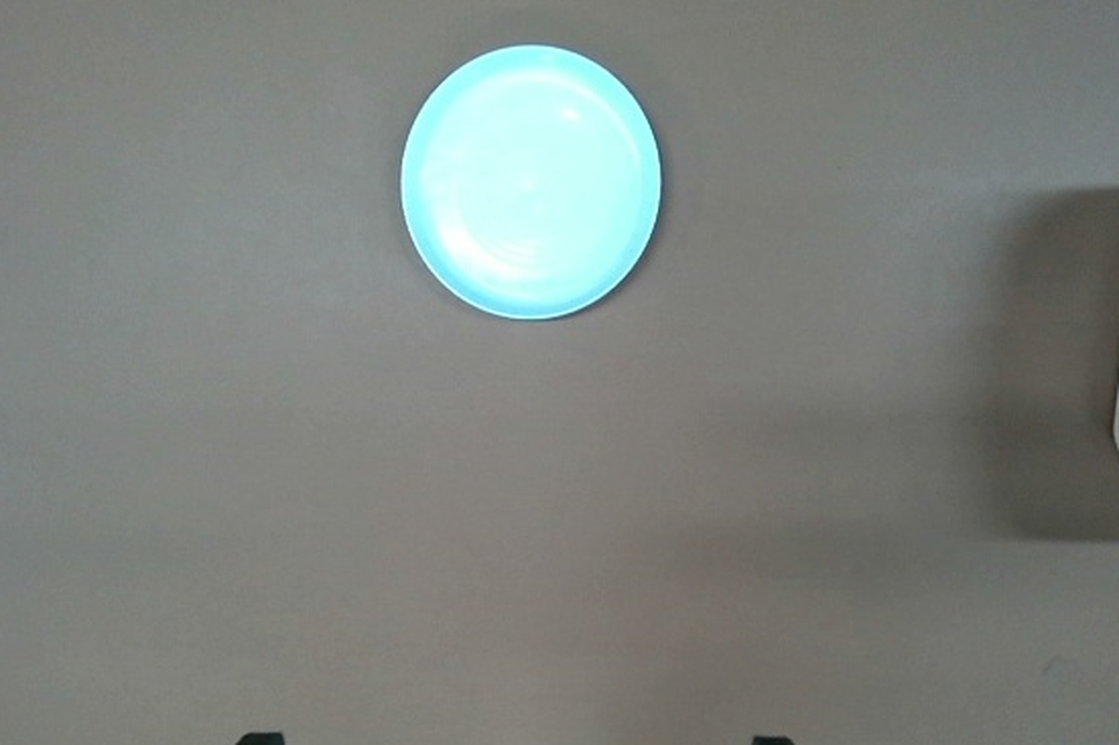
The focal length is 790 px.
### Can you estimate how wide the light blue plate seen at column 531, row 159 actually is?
Roughly 18.4 centimeters.

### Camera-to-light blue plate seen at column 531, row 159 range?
Roughly 56.2 centimeters.

